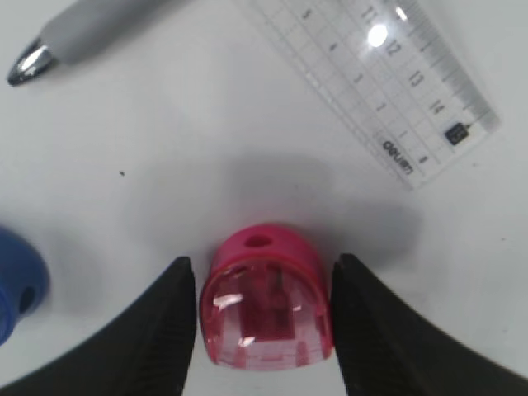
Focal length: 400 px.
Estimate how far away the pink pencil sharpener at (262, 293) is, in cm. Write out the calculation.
Real size ≈ 4.2 cm
Edges: (255, 225), (271, 370)
Size in the image = sqrt((271 - 255)^2 + (370 - 225)^2) = 146 px
Distance = focal length * real size / size in the image = 400 * 4.2 / 146 = 11.5 cm
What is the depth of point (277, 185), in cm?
11.6
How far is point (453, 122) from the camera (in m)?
0.11
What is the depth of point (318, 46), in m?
0.10
